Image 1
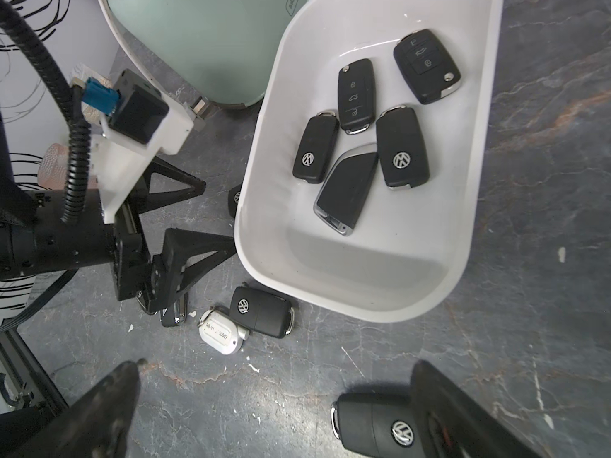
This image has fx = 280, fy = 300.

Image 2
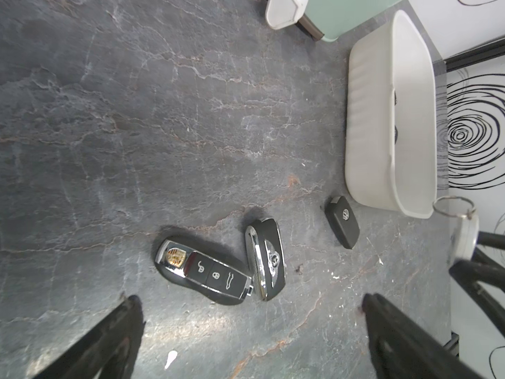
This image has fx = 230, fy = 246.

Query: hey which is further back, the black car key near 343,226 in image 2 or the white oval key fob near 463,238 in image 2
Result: The black car key.
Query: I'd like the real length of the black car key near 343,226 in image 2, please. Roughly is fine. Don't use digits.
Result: Sixty-six millimetres.
